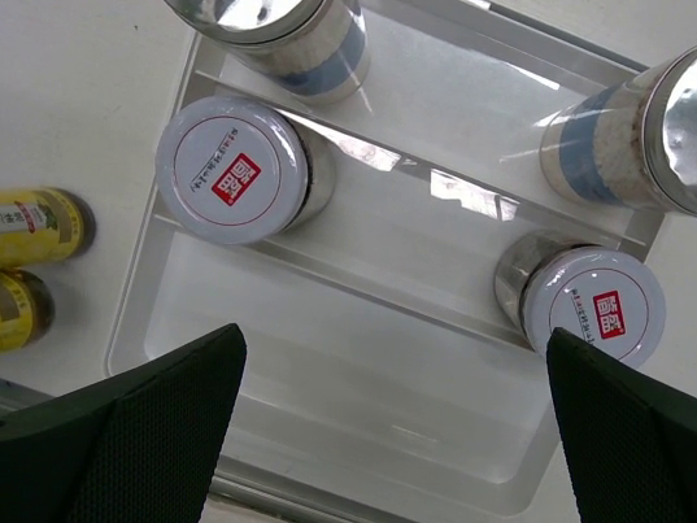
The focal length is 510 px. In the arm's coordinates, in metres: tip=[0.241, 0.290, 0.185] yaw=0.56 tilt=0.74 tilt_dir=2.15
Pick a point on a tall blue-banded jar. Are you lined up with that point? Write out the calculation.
Tall blue-banded jar: pixel (290, 18)
Where the gripper would land, going straight down: (410, 270)
Offset right in the image ≈ -0.032 m
Offset up in the image ≈ 0.093 m
Image right, in the arm's axes = (cos(yaw), sin(yaw)) = (cos(0.56), sin(0.56)) = (0.847, 0.531)
Image up, in the arm's axes = (-sin(yaw), cos(yaw)) = (-0.531, 0.847)
Move = offset right × image right + offset up × image up = -0.032 × (0.847, 0.531) + 0.093 × (-0.531, 0.847) = (-0.076, 0.062) m
New position = tip + move = (0.241, 0.290) + (-0.076, 0.062) = (0.165, 0.352) m
Distance to move = √((-0.076)² + 0.062²) = 0.098 m
Lined up (within 0.02 m)? 0.098 ≥ 0.02, so no
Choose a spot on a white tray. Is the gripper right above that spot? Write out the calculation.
White tray: pixel (396, 397)
Where the gripper would land, going straight down: (410, 270)
Offset right in the image ≈ -0.009 m
Offset up in the image ≈ -0.084 m
Image right, in the arm's axes = (cos(yaw), sin(yaw)) = (cos(0.56), sin(0.56)) = (0.847, 0.531)
Image up, in the arm's axes = (-sin(yaw), cos(yaw)) = (-0.531, 0.847)
Move = offset right × image right + offset up × image up = -0.009 × (0.847, 0.531) + (-0.084) × (-0.531, 0.847) = (0.037, -0.076) m
New position = tip + move = (0.241, 0.290) + (0.037, -0.076) = (0.278, 0.214) m
Distance to move = √(0.037² + (-0.076)²) = 0.085 m
Lined up (within 0.02 m)? 0.085 ≥ 0.02, so no
